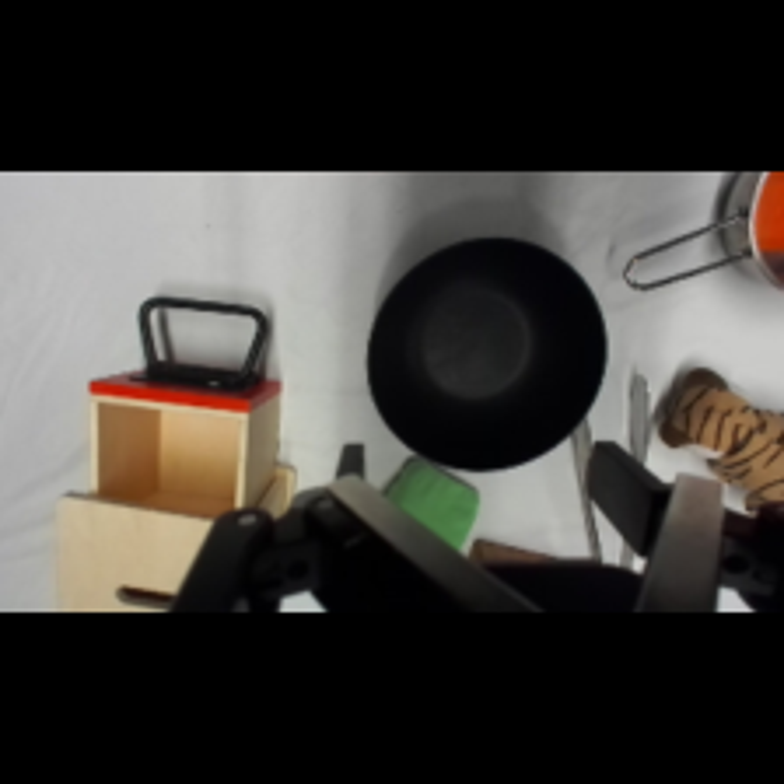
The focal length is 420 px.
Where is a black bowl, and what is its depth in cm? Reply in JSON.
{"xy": [488, 355], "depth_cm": 37.9}
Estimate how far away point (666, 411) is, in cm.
39.1
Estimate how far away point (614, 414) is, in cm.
39.5
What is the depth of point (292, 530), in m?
0.106
